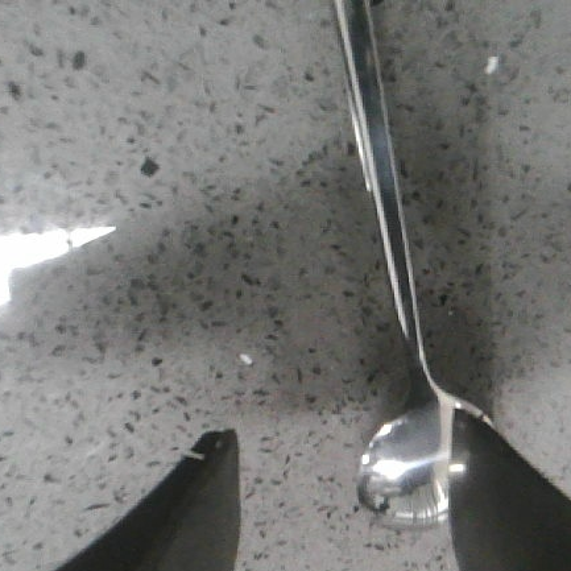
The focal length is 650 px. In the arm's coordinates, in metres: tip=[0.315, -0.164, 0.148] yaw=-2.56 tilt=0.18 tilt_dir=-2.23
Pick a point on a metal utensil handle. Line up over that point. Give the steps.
Metal utensil handle: at (355, 23)
Where the gripper would land: (323, 389)
Error right in the image ≈ 0.008 m
Error up in the image ≈ 0.079 m
Image right, in the arm's axes = (cos(yaw), sin(yaw)) = (cos(-2.56), sin(-2.56)) = (-0.836, -0.549)
Image up, in the arm's axes = (-sin(yaw), cos(yaw)) = (0.549, -0.836)
Move = error right · image right + error up · image up = 0.008 · (-0.836, -0.549) + 0.079 · (0.549, -0.836) = (0.037, -0.070) m
New position = tip + move = (0.315, -0.164) + (0.037, -0.070) = (0.352, -0.234) m
Distance to move = √(0.037² + (-0.070)²) = 0.079 m
Lined up before moving (within 0.02 m)? 0.079 ≥ 0.02, so no
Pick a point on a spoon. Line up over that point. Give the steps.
Spoon: at (408, 468)
Where the gripper would land: (323, 389)
Error right in the image ≈ 0.019 m
Error up in the image ≈ -0.021 m
Image right, in the arm's axes = (cos(yaw), sin(yaw)) = (cos(-2.56), sin(-2.56)) = (-0.836, -0.549)
Image up, in the arm's axes = (-sin(yaw), cos(yaw)) = (0.549, -0.836)
Move = error right · image right + error up · image up = 0.019 · (-0.836, -0.549) + (-0.021) · (0.549, -0.836) = (-0.027, 0.007) m
New position = tip + move = (0.315, -0.164) + (-0.027, 0.007) = (0.288, -0.157) m
Distance to move = √((-0.027)² + 0.007²) = 0.028 m
Lined up before moving (within 0.02 m)? 0.028 ≥ 0.02, so no
